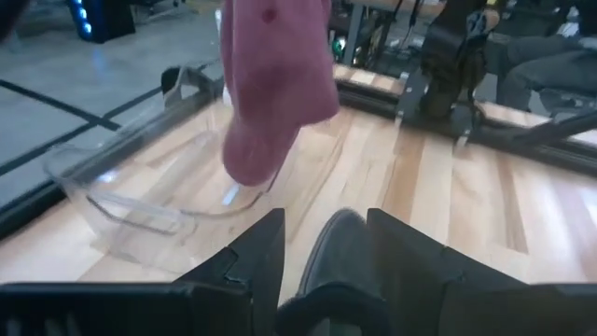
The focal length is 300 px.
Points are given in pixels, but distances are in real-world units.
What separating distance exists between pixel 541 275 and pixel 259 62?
352 millimetres

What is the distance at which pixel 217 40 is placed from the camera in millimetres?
3181

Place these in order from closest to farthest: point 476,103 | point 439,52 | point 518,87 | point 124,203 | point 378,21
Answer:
1. point 124,203
2. point 439,52
3. point 476,103
4. point 518,87
5. point 378,21

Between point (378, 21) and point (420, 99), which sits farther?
point (378, 21)

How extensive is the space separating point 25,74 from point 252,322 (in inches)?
123.53

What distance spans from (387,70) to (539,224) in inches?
90.43

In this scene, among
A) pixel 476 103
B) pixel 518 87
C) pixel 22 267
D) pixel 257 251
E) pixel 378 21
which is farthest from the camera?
pixel 378 21

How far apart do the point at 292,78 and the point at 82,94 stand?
2.537 m

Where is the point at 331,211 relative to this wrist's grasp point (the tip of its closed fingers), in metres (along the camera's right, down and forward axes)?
(0.026, 0.028, 0.247)

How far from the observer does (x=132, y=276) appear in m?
0.270

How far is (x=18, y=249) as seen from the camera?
279mm

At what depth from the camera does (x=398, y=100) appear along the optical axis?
554 mm

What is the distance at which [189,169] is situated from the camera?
0.386m

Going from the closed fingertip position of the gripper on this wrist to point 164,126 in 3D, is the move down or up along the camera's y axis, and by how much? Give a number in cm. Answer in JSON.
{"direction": "up", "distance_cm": 8.5}

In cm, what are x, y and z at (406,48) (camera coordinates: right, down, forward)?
(96.6, -112.6, 275.0)

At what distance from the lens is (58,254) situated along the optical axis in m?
0.280

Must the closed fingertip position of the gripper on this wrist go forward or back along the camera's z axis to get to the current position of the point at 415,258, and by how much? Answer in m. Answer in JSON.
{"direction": "back", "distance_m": 0.039}

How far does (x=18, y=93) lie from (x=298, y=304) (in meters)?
2.782

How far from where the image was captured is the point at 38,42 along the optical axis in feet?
8.895

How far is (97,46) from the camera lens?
2.796 meters

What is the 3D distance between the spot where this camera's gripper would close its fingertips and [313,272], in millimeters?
117

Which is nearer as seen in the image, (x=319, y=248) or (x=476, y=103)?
(x=319, y=248)

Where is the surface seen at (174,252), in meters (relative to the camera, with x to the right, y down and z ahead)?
(-0.123, 0.079, 0.294)

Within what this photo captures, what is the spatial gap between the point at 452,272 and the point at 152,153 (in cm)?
41.3

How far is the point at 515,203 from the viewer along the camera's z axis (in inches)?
15.59

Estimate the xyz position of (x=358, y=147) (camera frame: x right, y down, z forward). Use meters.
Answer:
(0.088, -0.035, 0.461)

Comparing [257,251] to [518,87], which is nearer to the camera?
[257,251]
